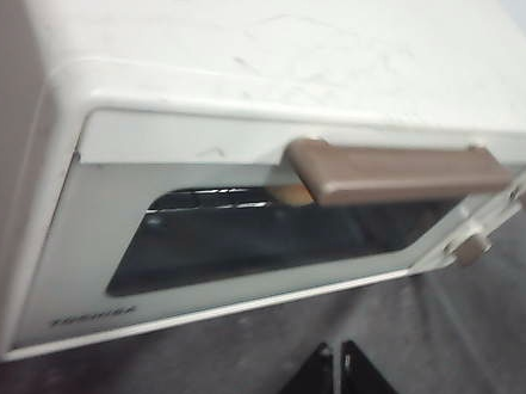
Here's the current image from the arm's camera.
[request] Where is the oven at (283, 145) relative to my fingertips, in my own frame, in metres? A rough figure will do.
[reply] 0.02 metres to the left, then 0.03 metres up, then 0.09 metres forward
